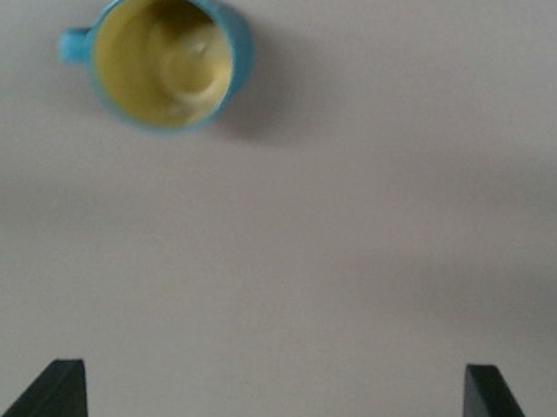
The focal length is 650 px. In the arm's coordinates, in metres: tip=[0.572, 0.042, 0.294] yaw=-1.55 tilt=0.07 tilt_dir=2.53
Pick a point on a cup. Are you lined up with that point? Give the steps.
Cup: pixel (172, 60)
Spot straight below the gripper: (322, 152)
Offset right in the picture ≈ -0.105 m
Offset up in the picture ≈ 0.067 m
Picture right, in the arm's axes = (cos(yaw), sin(yaw)) = (cos(-1.55), sin(-1.55)) = (0.021, -1.000)
Picture up, in the arm's axes = (-sin(yaw), cos(yaw)) = (1.000, 0.021)
Move = offset right × picture right + offset up × picture up = -0.105 × (0.021, -1.000) + 0.067 × (1.000, 0.021) = (0.065, 0.106) m
New position = tip + move = (0.572, 0.042) + (0.065, 0.106) = (0.637, 0.148) m
Distance to move = √(0.065² + 0.106²) = 0.124 m
Lined up (within 0.02 m)? 0.124 ≥ 0.02, so no
